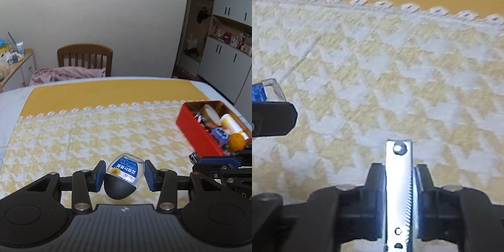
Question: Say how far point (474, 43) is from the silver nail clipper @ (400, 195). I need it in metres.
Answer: 0.288

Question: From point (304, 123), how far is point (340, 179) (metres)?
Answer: 0.072

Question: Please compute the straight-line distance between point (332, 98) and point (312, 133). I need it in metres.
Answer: 0.043

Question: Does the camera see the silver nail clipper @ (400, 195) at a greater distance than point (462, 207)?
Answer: yes

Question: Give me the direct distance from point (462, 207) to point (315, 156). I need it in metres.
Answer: 0.229

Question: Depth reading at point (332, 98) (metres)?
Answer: 0.344

